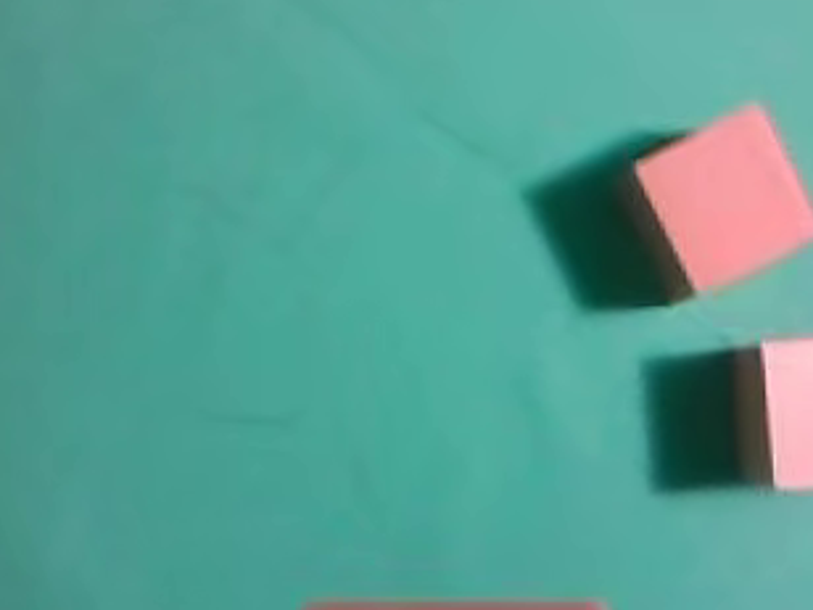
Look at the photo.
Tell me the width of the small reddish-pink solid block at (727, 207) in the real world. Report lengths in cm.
About 3cm
